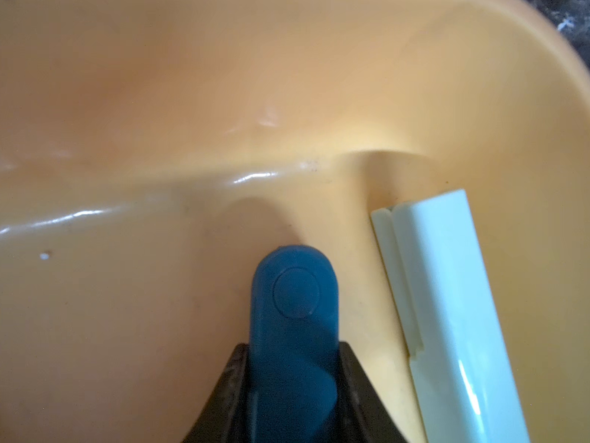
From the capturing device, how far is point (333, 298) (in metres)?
0.08

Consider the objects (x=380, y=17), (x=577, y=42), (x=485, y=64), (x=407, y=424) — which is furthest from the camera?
(x=577, y=42)

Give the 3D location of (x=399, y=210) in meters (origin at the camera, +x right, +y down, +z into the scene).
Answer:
(0.043, -0.004, 0.105)

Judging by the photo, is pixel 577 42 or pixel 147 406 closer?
pixel 147 406

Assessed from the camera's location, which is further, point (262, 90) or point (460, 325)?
point (460, 325)

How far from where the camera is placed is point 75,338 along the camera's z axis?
0.291ft

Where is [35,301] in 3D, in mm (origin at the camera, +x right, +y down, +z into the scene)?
(-90, 26, 87)

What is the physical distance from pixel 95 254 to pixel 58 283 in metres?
0.01

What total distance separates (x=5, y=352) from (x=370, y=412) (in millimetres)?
117

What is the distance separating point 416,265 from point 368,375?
0.05 metres

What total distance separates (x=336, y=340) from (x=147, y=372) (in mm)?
71

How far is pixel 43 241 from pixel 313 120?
0.346 ft

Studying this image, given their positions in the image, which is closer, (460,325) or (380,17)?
(380,17)

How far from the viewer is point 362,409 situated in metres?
0.07

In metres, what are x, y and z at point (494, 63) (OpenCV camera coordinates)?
(0.065, -0.048, 0.081)

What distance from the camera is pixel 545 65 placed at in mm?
76

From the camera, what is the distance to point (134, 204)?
96mm

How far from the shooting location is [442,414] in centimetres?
10.8

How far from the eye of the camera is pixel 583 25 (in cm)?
21.4

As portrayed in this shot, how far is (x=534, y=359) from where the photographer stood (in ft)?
0.35

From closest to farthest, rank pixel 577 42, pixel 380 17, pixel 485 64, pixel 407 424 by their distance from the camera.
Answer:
pixel 380 17 < pixel 485 64 < pixel 407 424 < pixel 577 42

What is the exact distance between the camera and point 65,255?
0.09 m

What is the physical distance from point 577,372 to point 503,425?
0.03 meters
